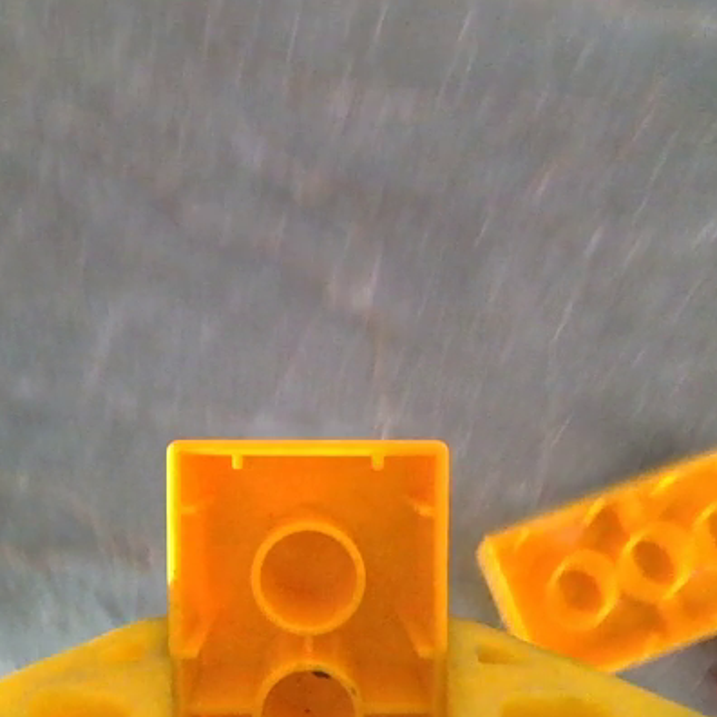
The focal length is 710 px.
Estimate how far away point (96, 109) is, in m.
0.185
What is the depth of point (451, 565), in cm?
16.3
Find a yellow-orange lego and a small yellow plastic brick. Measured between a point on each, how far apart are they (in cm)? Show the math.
Yellow-orange lego: pixel (308, 545), depth ≈ 8.0 cm
Small yellow plastic brick: pixel (687, 551), depth ≈ 14.1 cm
Difference in the image plane ≈ 7.6 cm
Depth difference = 14.1 - 8.0 = 6.1 cm
Total distance = √(difference in the image plane² + depth difference²) = √(7.6² + 6.1²) = 9.7 cm
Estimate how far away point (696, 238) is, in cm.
17.3
